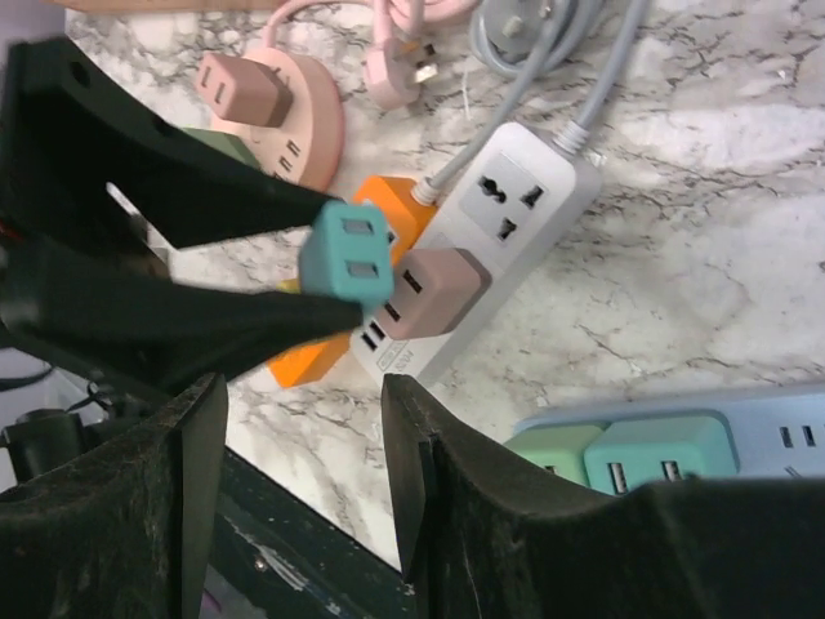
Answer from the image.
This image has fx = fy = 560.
Query: Depth of the blue power strip seen at (799, 426) from the viewer?
Result: 19.8 cm
Query: Depth of the orange power strip seen at (302, 364) from the viewer?
Result: 36.9 cm
Query: My fingers vs the blue power strip seen at (799, 426): how far apart, left to right?
Result: Right 17.5 cm
Query: Relative to where the hand is now, is the orange power strip seen at (302, 364) left or right?
Result: Left
